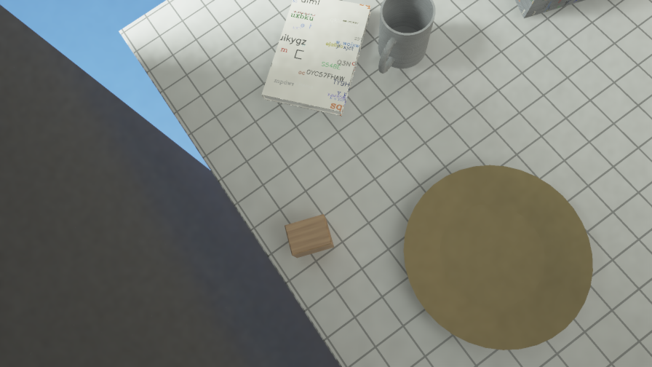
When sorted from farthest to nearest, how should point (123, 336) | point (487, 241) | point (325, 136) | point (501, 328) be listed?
point (325, 136), point (487, 241), point (501, 328), point (123, 336)

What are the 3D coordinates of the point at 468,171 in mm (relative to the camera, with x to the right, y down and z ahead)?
(194, -16, 576)

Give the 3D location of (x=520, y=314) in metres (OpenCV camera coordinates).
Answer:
(0.248, 0.166, 0.539)

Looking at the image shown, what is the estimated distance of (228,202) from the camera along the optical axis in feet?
4.166

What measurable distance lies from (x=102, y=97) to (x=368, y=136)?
0.478 meters

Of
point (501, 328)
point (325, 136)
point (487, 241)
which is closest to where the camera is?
point (501, 328)

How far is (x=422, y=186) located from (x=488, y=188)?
8.8 cm

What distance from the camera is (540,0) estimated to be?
61.3 cm

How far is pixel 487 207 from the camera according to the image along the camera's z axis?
0.580 metres

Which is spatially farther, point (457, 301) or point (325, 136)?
point (325, 136)

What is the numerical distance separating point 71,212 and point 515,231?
0.522 metres

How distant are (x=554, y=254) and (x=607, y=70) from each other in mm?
287

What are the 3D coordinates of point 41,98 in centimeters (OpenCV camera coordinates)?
(-33.3, -9.9, 49.5)

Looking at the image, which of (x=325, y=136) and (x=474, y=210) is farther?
(x=325, y=136)

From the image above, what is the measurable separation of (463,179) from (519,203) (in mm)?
82

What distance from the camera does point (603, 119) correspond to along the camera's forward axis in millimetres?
600

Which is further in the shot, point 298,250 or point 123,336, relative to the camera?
point 298,250

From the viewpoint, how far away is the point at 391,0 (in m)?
0.592

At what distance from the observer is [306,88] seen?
635 mm

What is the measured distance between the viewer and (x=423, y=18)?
61.7 cm

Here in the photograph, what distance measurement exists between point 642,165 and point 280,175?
0.503 metres

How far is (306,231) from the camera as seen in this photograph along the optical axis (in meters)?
0.551

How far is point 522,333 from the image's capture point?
0.525 m
